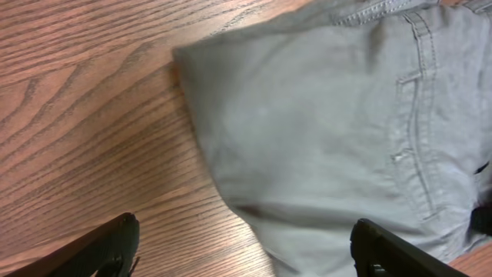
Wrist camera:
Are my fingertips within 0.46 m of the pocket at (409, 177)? Yes
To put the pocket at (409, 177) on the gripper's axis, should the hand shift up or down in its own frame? Down
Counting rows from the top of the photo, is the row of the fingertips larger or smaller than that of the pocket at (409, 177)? Larger
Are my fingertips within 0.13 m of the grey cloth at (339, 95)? No
